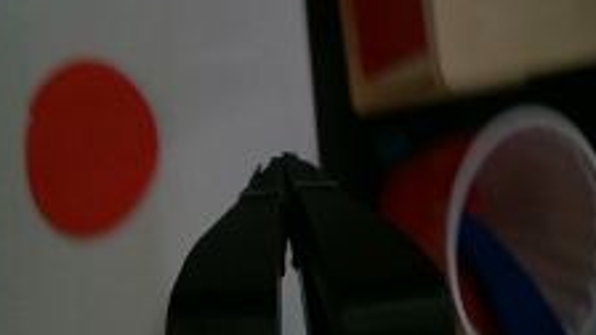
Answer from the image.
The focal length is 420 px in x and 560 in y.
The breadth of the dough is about 78 mm.
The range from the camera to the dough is 260 mm.
